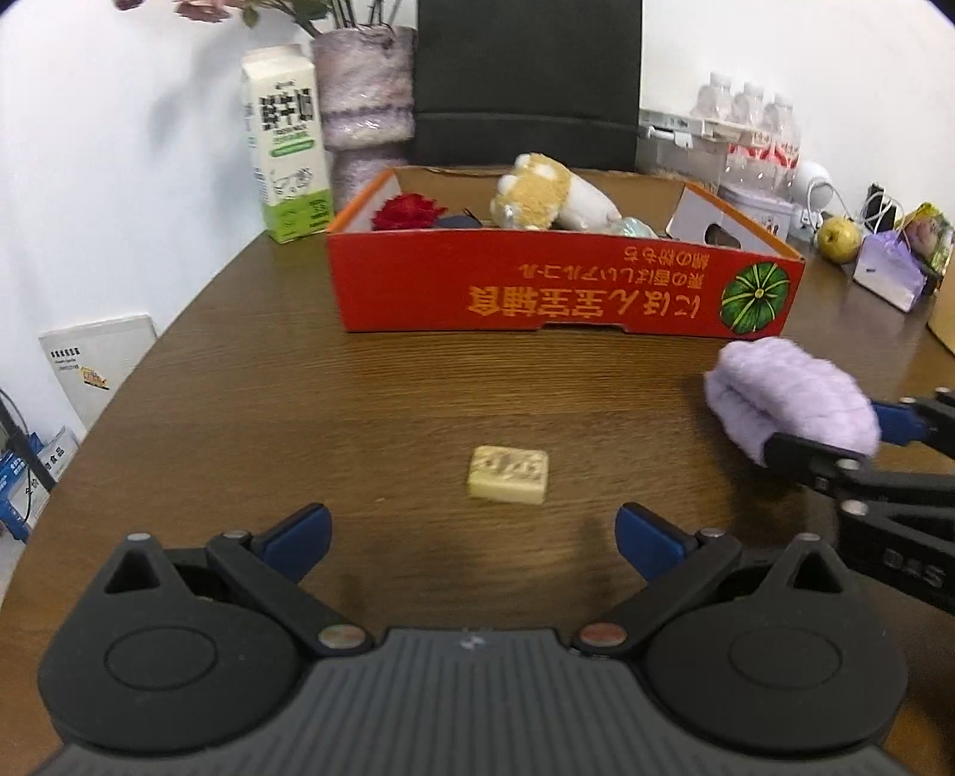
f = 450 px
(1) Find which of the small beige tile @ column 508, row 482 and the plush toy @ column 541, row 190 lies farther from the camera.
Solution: plush toy
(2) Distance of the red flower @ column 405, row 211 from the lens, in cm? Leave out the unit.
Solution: 32
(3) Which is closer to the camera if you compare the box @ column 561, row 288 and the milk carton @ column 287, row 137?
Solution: box
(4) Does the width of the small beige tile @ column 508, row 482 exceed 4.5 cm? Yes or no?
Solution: No.
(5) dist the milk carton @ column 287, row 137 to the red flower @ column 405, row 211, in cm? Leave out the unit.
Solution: 21
